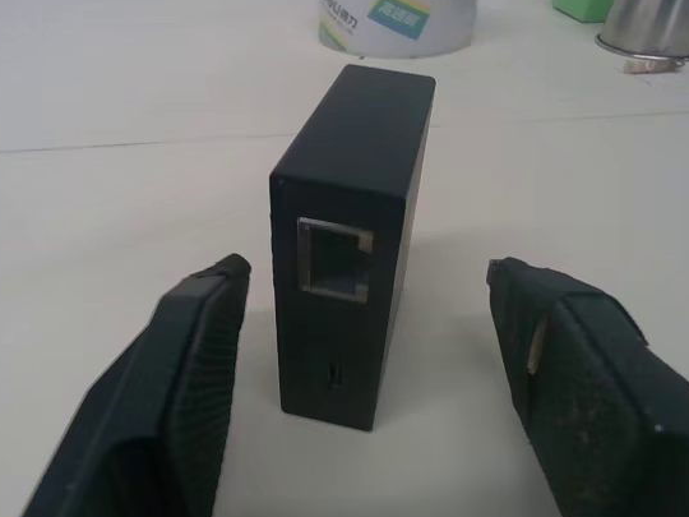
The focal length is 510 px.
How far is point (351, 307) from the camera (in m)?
0.088
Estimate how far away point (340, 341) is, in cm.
9.0
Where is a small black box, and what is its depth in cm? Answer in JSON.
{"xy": [352, 236], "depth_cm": 8.1}
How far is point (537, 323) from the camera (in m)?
0.079
